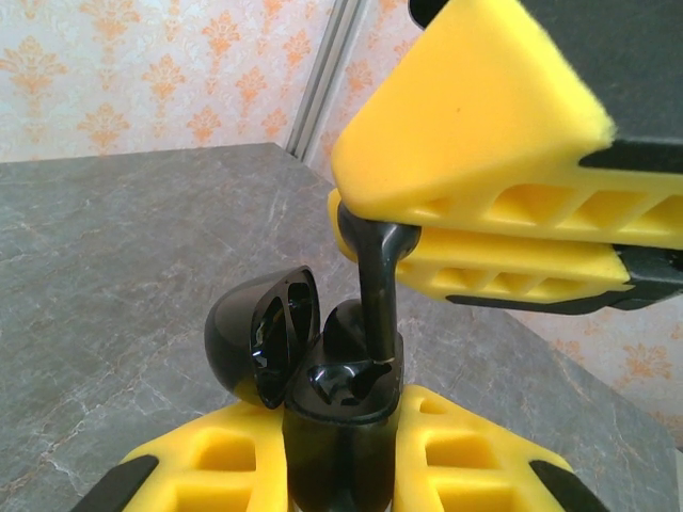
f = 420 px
between the spot at pixel 414,192 and the spot at pixel 154,382 which is further from camera
Answer:
the spot at pixel 154,382
Find which of the spot at pixel 323,424 and the spot at pixel 186,329 lies farther from the camera.
Answer:
the spot at pixel 186,329
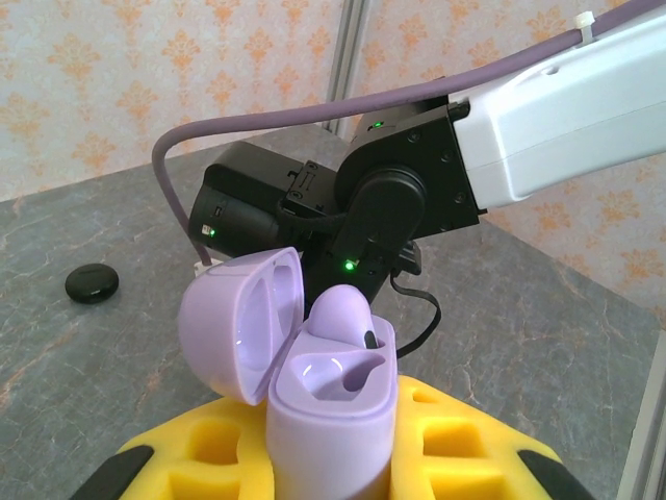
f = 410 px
between the spot at pixel 387,150 and the spot at pixel 637,353 which is further from camera
Answer:
the spot at pixel 637,353
Find which of the spot at pixel 368,106 and the spot at pixel 417,420 lies farther from the camera.
Answer:
the spot at pixel 368,106
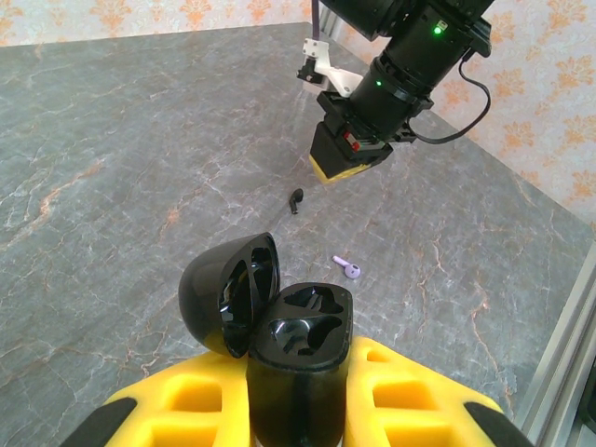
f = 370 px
between the spot at pixel 220,190 and the spot at pixel 237,284 which is further from camera
Answer:
the spot at pixel 220,190
Find which of the spot at pixel 504,240 and the spot at pixel 480,331 lies farther from the camera.
Answer:
the spot at pixel 504,240
